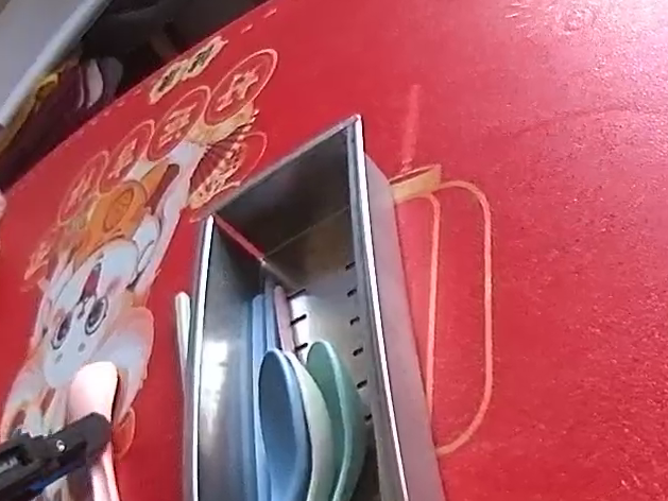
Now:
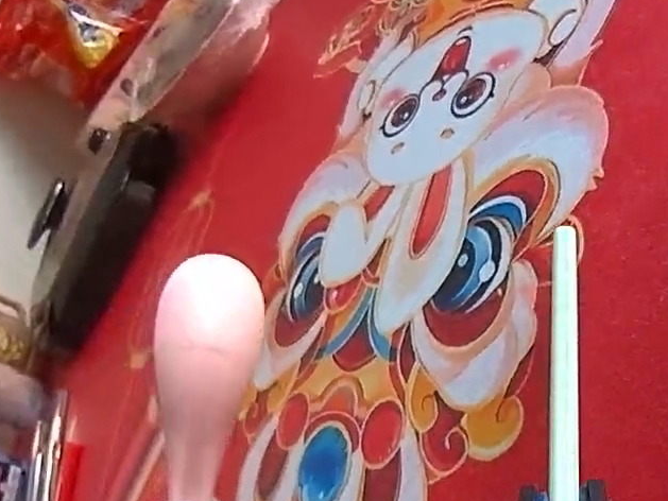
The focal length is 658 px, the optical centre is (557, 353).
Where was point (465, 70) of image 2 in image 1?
[95, 294]
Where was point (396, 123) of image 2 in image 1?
[59, 337]
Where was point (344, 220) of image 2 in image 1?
[32, 415]
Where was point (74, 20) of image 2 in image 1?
out of view
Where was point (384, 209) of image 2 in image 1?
[51, 406]
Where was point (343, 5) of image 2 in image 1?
[41, 225]
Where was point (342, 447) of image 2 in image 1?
out of view
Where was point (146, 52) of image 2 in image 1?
out of view
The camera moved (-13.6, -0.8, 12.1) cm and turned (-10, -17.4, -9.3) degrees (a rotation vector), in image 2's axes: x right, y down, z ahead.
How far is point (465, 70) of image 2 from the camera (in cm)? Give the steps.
Same point in image 1: (95, 294)
Lens distortion: too large to triangulate
Estimated depth: about 31.9 cm
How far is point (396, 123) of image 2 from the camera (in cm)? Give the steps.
Same point in image 1: (59, 337)
Lens distortion: too large to triangulate
Estimated depth: about 33.5 cm
